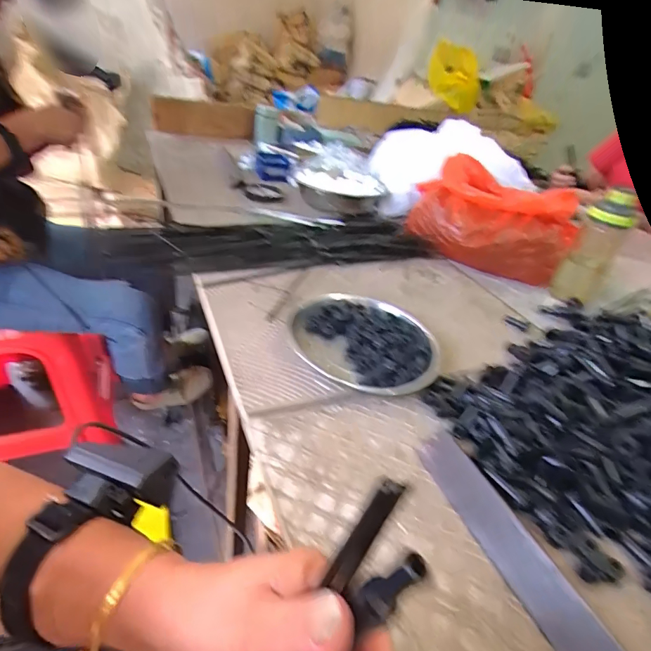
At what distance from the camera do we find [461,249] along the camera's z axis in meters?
0.749

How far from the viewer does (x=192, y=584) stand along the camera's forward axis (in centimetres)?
19.7

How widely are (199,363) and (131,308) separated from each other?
52.3 centimetres

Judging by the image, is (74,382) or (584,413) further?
(74,382)

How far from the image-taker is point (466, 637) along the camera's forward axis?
27.1 centimetres

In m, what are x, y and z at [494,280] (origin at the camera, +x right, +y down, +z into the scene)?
(0.325, -0.086, 0.789)

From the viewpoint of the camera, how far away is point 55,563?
0.219m

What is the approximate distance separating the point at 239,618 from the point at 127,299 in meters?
0.853

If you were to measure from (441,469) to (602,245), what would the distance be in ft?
1.734

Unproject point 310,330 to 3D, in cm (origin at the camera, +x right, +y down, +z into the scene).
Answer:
(-1.9, 0.7, 52.0)

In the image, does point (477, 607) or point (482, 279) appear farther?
point (482, 279)

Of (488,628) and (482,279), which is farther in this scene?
(482,279)

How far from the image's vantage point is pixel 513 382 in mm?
483

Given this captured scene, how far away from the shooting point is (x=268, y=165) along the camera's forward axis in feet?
3.693

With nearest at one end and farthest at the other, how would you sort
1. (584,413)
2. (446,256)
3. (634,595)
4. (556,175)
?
(634,595) → (584,413) → (446,256) → (556,175)

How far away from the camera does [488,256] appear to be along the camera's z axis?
762mm

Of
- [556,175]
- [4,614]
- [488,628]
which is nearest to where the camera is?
[4,614]

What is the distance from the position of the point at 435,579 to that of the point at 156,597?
0.649ft

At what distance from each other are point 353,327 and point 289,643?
0.390m

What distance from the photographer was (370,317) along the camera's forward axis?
0.545 metres

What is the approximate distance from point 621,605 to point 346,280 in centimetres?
50.7

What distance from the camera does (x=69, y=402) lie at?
1.064 metres

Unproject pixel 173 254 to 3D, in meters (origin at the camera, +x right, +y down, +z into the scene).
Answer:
(-0.233, -0.110, 0.631)
